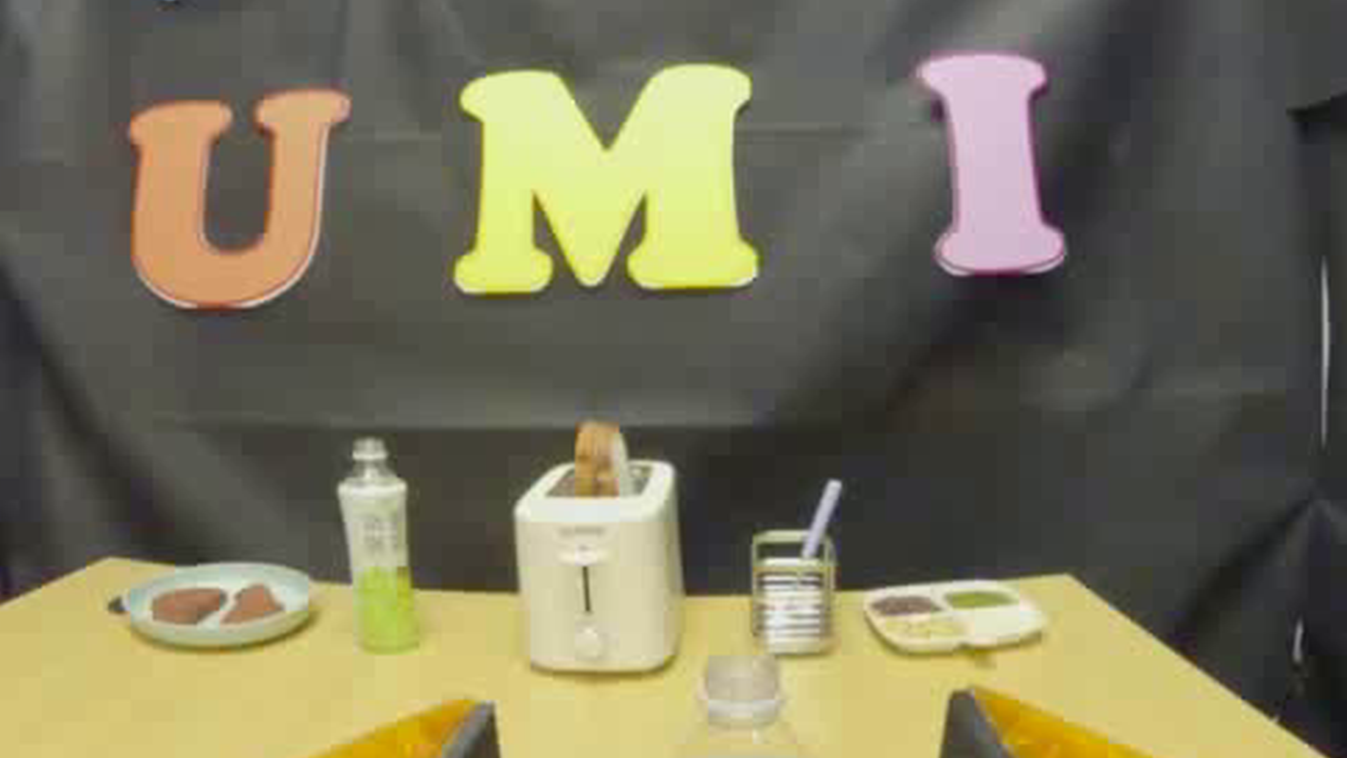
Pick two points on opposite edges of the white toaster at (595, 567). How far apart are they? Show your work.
True size ≈ 12.6 cm
Edge pixels: (518, 571), (679, 564)
Size in pixels = √((679 - 518)² + (571 - 564)²) = 161 px
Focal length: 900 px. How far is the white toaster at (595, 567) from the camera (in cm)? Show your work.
Depth = focal length × true size / size in pixels = 900 × 12.6 / 161 = 70.4 cm
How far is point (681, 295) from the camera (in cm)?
97.8
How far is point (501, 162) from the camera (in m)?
0.975
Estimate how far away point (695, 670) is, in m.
0.680
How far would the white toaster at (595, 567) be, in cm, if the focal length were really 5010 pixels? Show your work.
Depth = focal length × true size / size in pixels = 5010 × 12.6 / 161 = 392.1 cm
